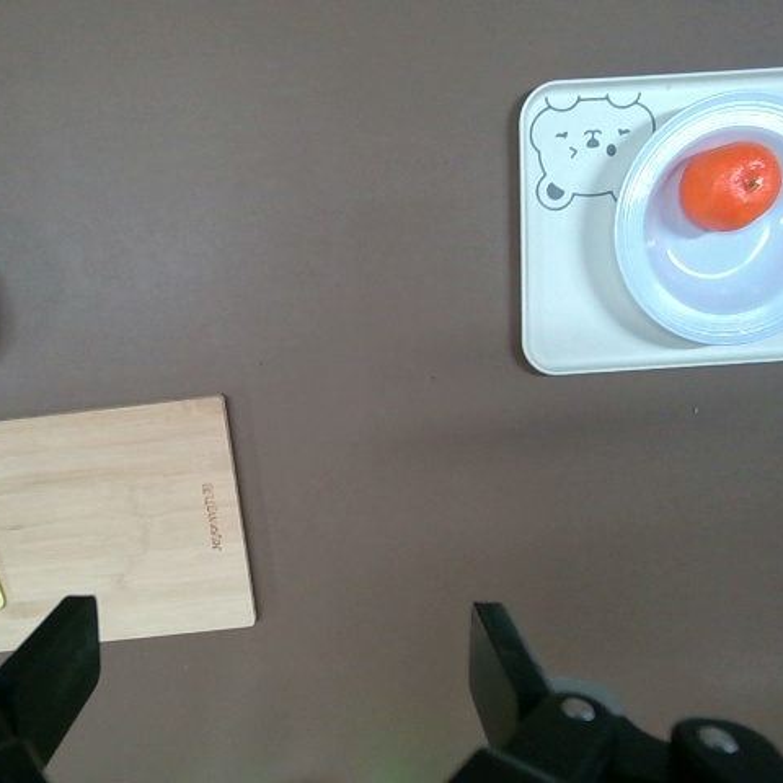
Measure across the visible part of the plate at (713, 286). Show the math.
Actual size ≈ 22.6 cm
Edges: (727, 93), (727, 343)
Apparent size = 343 − 93 = 250 px
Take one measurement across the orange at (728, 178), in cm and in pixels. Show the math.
Actual size ≈ 7.2 cm
Edges: (719, 147), (743, 226)
Apparent size = √((743 − 719)² + (226 − 147)²) = 83 px
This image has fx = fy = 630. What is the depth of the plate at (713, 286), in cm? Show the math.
Depth = focal length × actual size ÷ apparent size = 630 × 22.6 ÷ 250 = 57.0 cm
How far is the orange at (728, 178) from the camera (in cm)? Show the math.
Depth = focal length × actual size ÷ apparent size = 630 × 7.2 ÷ 83 = 54.7 cm
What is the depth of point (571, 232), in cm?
58.9
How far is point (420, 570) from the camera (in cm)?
64.5
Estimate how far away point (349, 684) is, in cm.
66.6
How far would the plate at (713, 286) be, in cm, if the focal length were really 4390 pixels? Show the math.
Depth = focal length × actual size ÷ apparent size = 4390 × 22.6 ÷ 250 = 396.9 cm
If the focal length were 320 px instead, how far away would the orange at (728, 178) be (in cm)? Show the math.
Depth = focal length × actual size ÷ apparent size = 320 × 7.2 ÷ 83 = 27.8 cm
